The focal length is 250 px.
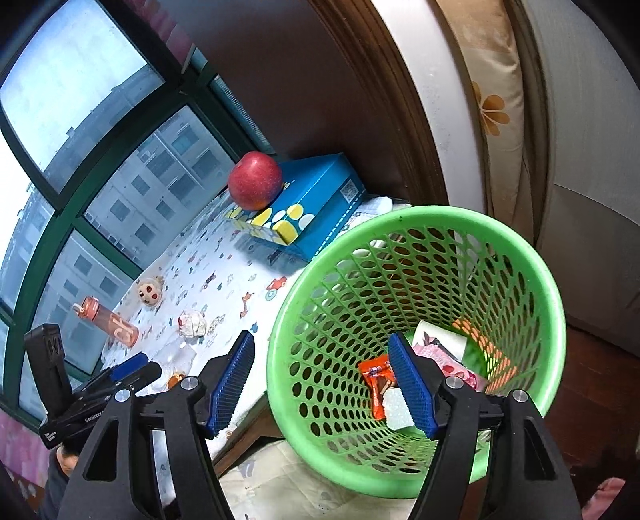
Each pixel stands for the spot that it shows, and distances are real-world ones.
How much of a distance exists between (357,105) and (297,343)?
0.932 ft

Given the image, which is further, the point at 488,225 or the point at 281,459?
the point at 281,459

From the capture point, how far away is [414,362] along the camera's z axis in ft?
0.294

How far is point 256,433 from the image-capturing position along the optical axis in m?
0.300

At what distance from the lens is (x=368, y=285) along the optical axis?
317 millimetres

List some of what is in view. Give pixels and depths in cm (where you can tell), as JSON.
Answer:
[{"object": "orange bottle", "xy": [107, 319]}, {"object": "green basket", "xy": [416, 347]}, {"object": "orange packet", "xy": [376, 384], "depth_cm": 33.5}]

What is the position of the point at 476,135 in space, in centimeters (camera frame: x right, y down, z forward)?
(38.4, -33.7, 44.2)

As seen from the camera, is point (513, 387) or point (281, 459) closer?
point (513, 387)

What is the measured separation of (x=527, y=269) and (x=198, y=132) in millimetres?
1002

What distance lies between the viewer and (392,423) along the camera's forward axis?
11.36 inches

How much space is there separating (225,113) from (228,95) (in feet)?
0.262

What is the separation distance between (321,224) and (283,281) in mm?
103

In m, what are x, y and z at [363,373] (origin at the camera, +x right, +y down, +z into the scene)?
(0.065, 0.151, 0.344)

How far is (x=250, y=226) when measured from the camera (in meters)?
0.371

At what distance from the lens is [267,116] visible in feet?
1.240

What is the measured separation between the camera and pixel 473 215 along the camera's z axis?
0.202m

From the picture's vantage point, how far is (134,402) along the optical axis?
0.198 feet
